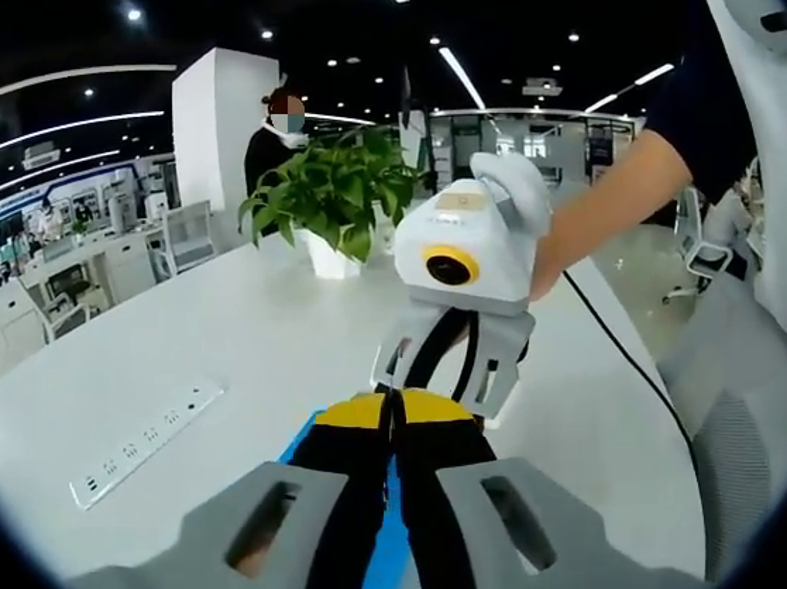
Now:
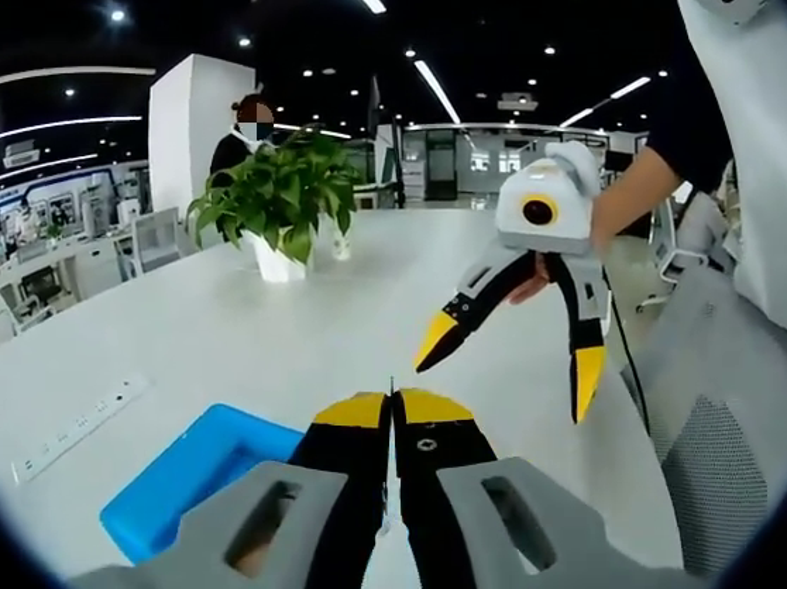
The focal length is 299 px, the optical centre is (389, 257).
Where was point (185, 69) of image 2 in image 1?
[207, 64]
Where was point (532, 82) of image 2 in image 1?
[556, 68]
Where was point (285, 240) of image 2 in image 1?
[345, 239]
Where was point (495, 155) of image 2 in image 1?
[520, 140]
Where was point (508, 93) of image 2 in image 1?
[532, 79]
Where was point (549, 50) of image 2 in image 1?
[573, 36]
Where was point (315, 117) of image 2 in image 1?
[340, 105]
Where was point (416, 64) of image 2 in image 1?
[441, 51]
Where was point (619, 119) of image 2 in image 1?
[643, 105]
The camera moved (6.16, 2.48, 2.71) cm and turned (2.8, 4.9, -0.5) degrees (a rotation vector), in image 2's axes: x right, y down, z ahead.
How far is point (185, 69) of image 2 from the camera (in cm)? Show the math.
Match in image 1: (207, 64)
Lens distortion: too large to triangulate
Depth by eye: about 212.4 cm
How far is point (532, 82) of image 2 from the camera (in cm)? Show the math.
Match in image 1: (556, 68)
Lens distortion: too large to triangulate
Depth by eye: about 391.2 cm
